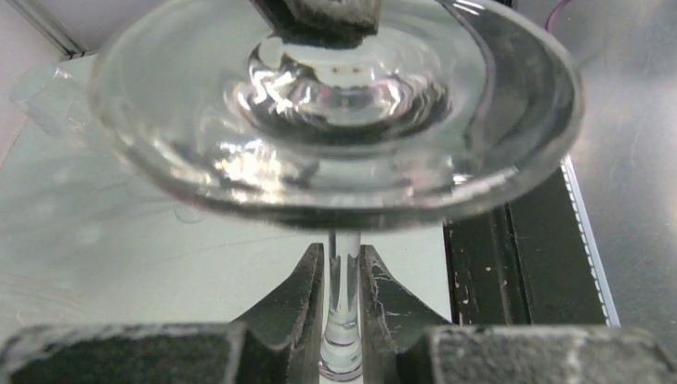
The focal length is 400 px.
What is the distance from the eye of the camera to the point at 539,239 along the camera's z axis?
0.368 m

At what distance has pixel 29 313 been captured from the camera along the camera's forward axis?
50.0cm

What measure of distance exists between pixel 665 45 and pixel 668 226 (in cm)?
23.7

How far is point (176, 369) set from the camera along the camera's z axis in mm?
32

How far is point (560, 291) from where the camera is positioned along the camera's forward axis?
340 millimetres

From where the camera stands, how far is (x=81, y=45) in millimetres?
859

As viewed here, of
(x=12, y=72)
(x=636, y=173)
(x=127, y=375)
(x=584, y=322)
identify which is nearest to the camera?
(x=127, y=375)

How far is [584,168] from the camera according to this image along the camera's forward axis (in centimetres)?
39.5

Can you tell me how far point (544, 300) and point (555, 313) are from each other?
0.013 m

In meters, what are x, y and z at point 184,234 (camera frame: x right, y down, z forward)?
(-0.190, 0.053, 0.497)

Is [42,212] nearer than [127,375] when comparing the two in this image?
No

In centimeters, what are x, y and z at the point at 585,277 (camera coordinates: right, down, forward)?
(21.7, 7.5, 34.0)

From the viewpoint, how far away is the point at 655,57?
0.441 meters

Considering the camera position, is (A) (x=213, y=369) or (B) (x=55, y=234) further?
(B) (x=55, y=234)

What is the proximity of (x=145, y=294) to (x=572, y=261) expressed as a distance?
455mm

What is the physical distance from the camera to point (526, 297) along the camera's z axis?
0.345m

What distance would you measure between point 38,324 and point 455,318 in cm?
49.0

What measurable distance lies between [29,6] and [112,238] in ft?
1.838

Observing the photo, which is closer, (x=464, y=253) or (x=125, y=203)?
(x=464, y=253)

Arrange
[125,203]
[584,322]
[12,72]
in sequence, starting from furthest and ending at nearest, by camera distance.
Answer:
1. [12,72]
2. [125,203]
3. [584,322]

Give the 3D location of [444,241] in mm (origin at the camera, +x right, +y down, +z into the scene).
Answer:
(108, 50, 402)

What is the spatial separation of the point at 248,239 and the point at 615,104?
435mm

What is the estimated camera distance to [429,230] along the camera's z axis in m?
0.410
